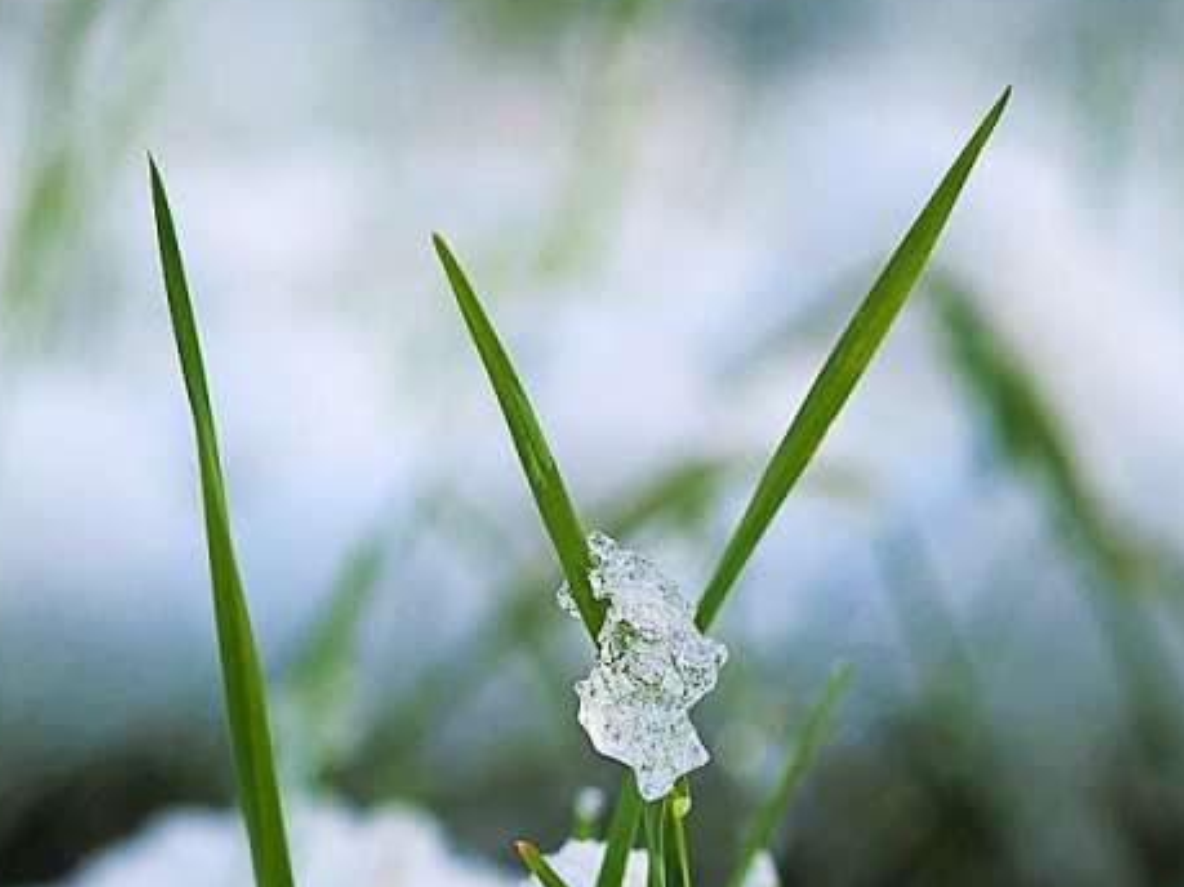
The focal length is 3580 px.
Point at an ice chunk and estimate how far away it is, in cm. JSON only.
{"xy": [646, 669], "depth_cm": 20.4}
